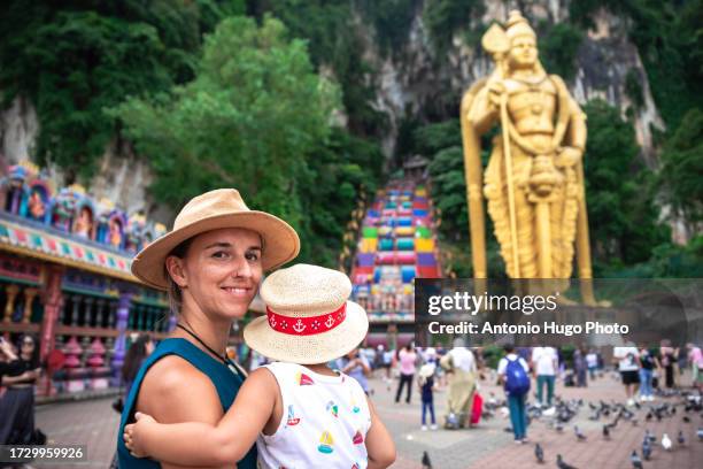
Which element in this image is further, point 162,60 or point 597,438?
point 162,60

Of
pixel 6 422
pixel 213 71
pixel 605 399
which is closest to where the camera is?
pixel 6 422

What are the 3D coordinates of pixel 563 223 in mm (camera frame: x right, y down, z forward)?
(4649, -239, 12305)

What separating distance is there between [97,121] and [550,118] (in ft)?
48.3

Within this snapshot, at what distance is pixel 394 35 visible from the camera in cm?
4416

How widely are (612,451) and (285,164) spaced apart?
14.5 metres

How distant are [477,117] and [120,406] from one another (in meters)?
9.81

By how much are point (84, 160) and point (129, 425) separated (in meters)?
20.1

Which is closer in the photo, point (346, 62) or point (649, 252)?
point (649, 252)

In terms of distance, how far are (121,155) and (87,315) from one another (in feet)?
38.9

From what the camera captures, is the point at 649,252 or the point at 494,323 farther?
the point at 649,252

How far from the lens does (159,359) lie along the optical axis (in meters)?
1.34

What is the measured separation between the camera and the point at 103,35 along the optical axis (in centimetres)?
1894

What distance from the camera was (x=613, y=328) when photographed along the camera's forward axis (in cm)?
309

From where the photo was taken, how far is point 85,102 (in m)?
19.7

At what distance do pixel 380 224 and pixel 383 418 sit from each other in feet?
85.4

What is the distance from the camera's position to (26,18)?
19.5 m

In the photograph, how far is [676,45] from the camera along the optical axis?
33.2 metres

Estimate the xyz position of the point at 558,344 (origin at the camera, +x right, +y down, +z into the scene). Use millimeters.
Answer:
(1043, 552, 2822)

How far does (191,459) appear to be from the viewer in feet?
3.94

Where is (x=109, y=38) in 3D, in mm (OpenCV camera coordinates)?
(-8203, -6645, 19031)

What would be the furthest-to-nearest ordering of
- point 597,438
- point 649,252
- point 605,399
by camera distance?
point 649,252, point 605,399, point 597,438

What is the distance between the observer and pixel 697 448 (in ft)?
18.1
